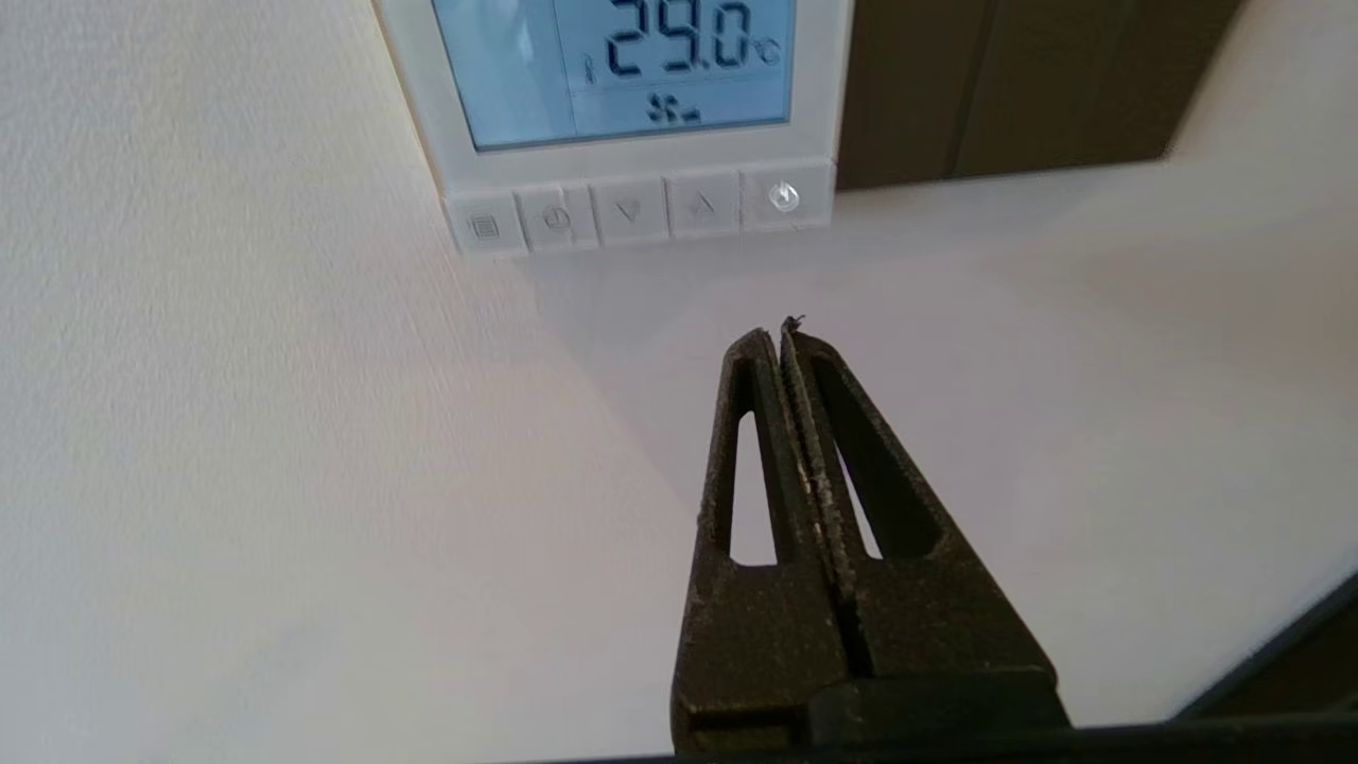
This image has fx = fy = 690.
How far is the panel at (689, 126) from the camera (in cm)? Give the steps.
Actual size: about 9.0 cm
Edges: (418, 126), (839, 126)
Size in pixels = 839 - 418 = 421 px
Depth = focal length * actual size / size in pixels = 690 * 9.0 / 421 = 14.8 cm
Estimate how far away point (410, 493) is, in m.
0.24
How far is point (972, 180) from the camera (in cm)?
18.0
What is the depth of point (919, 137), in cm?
15.9
